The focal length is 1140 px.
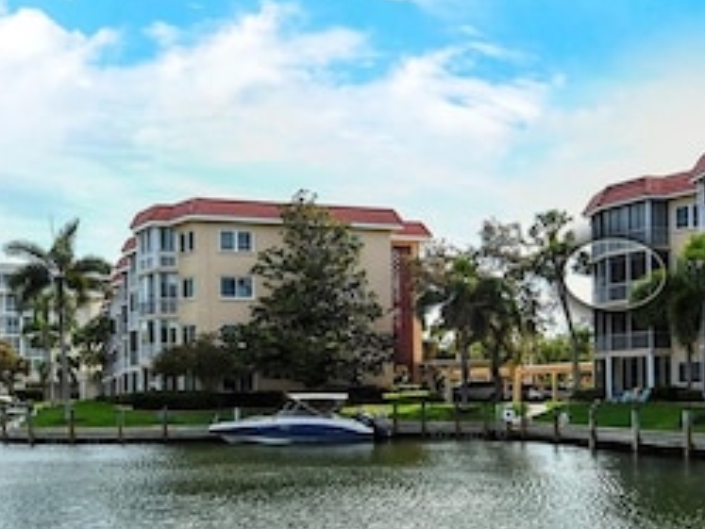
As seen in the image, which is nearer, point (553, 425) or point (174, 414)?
point (553, 425)

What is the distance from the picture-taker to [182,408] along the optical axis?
2856 inches

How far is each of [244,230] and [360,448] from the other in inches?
1114

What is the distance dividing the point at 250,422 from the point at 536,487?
26.3 meters

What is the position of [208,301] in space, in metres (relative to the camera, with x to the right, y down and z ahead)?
(-9.80, 2.58, 78.88)

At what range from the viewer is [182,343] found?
77421 mm

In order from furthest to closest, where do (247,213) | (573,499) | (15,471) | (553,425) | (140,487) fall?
(247,213) → (553,425) → (15,471) → (140,487) → (573,499)

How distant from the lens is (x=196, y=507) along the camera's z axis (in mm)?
32271

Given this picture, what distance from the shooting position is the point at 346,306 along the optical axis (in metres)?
75.8

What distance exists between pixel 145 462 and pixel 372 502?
60.4ft

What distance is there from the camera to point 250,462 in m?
47.8

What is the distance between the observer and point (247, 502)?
1317 inches

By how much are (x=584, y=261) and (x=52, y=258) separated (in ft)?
120

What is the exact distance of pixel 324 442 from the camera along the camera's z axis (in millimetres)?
58110

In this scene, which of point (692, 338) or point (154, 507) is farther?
point (692, 338)

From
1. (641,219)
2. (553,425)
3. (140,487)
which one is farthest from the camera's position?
(641,219)

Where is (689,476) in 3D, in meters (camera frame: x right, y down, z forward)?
(11.15, 7.04, 37.06)

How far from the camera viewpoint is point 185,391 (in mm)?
76026

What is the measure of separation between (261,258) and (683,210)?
93.7 feet

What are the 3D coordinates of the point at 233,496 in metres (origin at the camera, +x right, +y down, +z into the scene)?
(-3.61, 7.12, 35.01)

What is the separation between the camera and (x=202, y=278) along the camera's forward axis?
7909cm

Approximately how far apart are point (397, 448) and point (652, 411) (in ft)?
41.8
